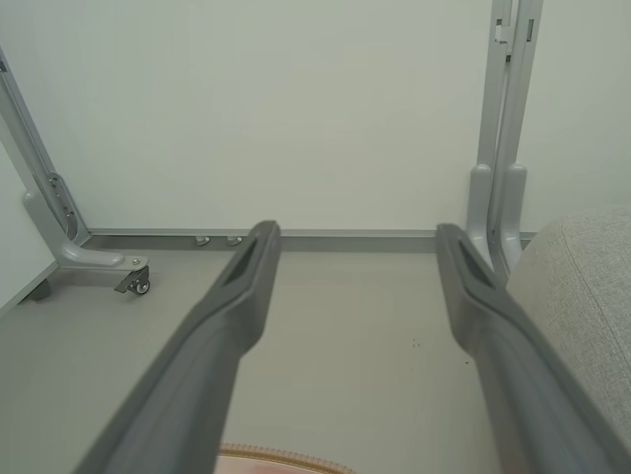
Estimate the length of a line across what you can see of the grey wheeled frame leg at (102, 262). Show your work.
Real span ~ 27.5 cm
Edge pixels: (32, 220), (148, 289)
Apparent span = sqrt((148 - 32)**2 + (289 - 220)**2) = 135 px
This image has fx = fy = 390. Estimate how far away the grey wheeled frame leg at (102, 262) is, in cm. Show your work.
Distance from the camera = focal length * real span / apparent span = 390 * 27.5 / 135 = 79.4 cm
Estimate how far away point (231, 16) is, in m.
0.684
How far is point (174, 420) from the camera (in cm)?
6.0
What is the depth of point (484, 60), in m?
0.676
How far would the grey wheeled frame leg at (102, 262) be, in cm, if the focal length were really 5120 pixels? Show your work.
Distance from the camera = focal length * real span / apparent span = 5120 * 27.5 / 135 = 1043.0 cm
